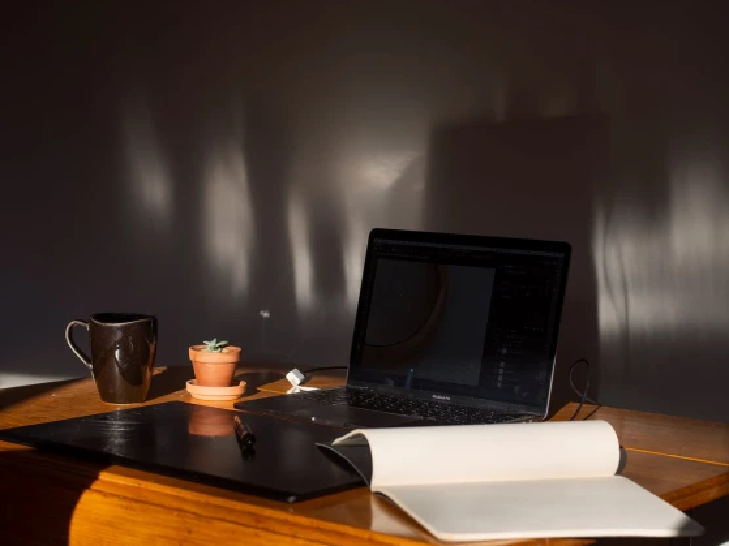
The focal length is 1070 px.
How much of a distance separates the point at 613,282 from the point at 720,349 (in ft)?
0.81

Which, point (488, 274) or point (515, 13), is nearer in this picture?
point (488, 274)

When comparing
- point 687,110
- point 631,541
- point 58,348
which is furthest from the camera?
point 58,348

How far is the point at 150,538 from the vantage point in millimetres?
1205

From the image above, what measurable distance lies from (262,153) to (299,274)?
0.32m

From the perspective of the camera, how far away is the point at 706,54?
205 cm

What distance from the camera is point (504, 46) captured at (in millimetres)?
2305

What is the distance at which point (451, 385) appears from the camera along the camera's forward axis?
5.59ft

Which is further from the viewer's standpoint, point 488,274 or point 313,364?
point 313,364

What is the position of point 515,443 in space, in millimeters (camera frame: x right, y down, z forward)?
(167, 189, 1193)

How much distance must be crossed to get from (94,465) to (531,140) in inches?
51.9

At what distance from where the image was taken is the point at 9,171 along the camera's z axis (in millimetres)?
3025

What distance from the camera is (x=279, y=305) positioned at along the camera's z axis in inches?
107

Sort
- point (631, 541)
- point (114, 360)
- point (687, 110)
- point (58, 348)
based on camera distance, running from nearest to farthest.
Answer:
point (631, 541), point (114, 360), point (687, 110), point (58, 348)

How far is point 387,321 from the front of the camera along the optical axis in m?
1.81

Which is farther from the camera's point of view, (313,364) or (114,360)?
(313,364)

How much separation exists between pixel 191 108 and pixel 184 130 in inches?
2.4

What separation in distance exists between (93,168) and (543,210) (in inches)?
52.0

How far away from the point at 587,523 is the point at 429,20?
161 centimetres

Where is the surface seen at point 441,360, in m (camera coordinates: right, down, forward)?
(0.12, 0.14, 1.73)

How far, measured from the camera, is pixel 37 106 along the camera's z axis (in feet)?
9.83

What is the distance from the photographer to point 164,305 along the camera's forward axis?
113 inches

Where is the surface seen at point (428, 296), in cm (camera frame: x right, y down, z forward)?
(11, 4, 178)
